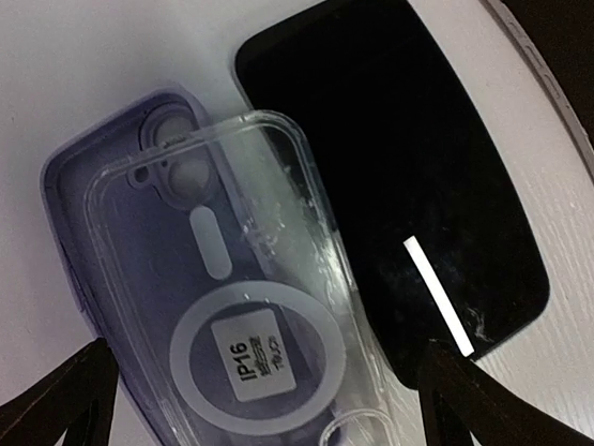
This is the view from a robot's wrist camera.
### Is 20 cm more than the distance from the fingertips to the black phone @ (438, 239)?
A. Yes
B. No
A

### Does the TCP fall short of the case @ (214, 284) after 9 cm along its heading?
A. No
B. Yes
A

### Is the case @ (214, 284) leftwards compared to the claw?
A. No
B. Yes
B

